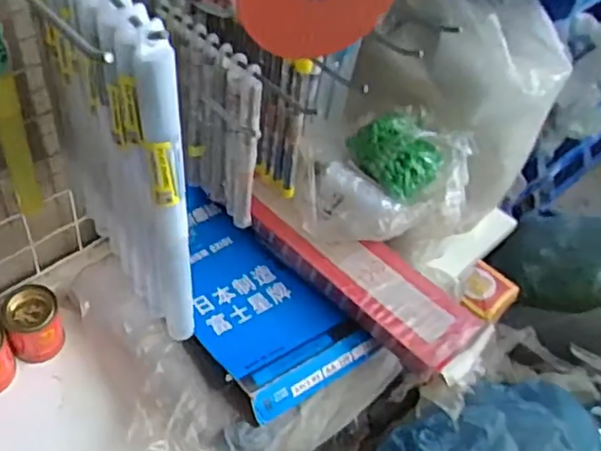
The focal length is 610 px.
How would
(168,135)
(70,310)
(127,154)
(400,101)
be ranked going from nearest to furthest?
(168,135), (127,154), (70,310), (400,101)

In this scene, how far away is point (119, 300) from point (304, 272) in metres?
0.199

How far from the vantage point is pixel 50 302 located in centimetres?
59.3

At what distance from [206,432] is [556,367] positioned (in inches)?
22.77

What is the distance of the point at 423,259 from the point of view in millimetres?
749

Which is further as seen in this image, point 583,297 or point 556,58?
point 583,297

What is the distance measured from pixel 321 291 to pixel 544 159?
720 mm

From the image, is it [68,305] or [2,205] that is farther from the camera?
[68,305]

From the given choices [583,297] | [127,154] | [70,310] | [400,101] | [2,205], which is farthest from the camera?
[583,297]

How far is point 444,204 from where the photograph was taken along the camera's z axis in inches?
26.77

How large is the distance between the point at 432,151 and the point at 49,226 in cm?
41.7

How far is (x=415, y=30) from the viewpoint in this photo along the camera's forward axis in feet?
2.346

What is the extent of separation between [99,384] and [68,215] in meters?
0.182

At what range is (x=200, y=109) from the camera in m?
0.546

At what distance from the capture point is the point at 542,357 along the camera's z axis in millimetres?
931

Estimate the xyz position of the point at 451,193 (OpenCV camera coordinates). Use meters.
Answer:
(0.160, -0.035, 0.679)

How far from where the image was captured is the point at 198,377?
1.968ft

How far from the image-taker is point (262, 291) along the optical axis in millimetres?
663

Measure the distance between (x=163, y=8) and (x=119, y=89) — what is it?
203 millimetres

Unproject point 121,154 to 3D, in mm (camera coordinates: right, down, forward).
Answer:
(-117, -47, 389)

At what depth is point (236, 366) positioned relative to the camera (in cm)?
57.7

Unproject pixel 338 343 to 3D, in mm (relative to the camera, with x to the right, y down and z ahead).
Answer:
(38, 121, 636)

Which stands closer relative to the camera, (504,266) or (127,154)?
(127,154)
